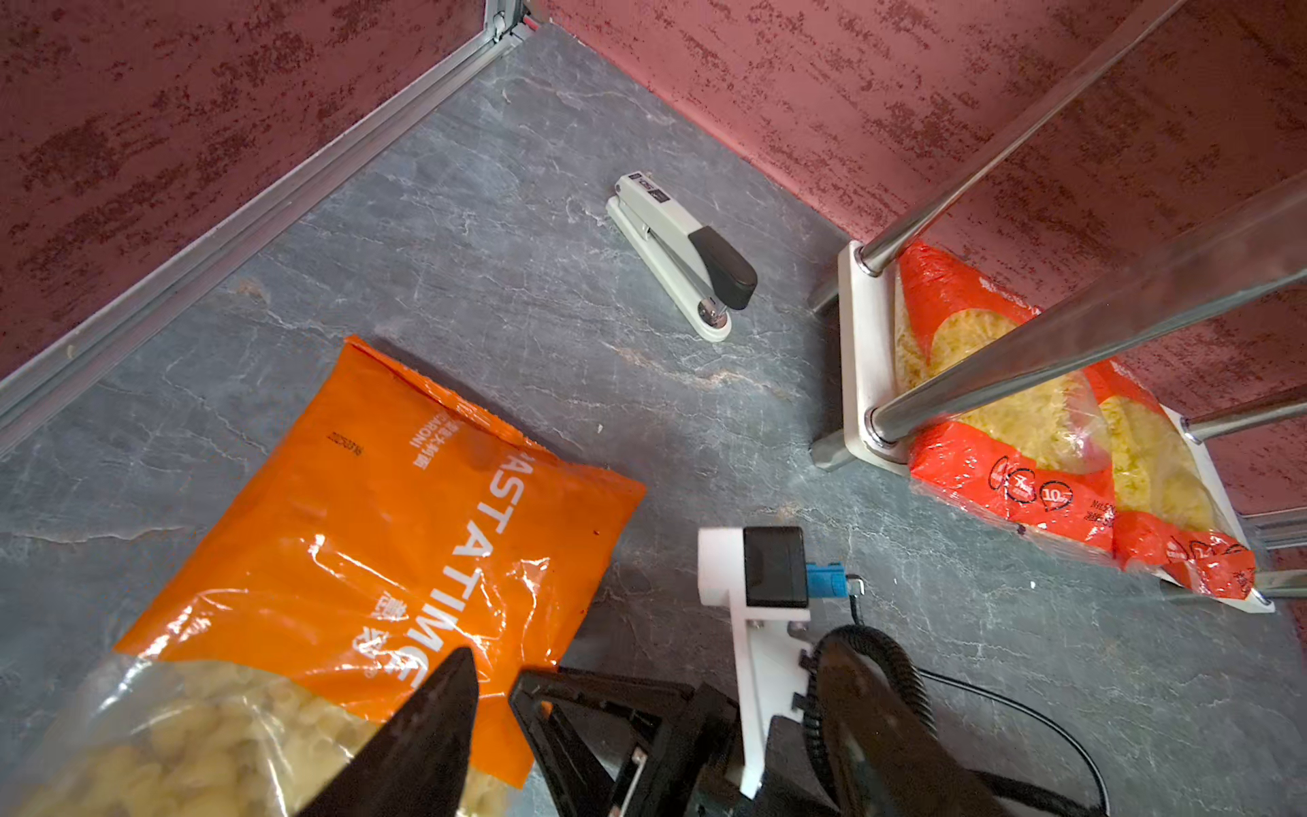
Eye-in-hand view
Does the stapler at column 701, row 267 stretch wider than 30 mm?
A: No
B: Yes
B
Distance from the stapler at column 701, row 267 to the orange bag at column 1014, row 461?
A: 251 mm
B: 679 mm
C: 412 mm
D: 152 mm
A
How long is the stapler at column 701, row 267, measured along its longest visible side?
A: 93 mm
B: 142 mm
B
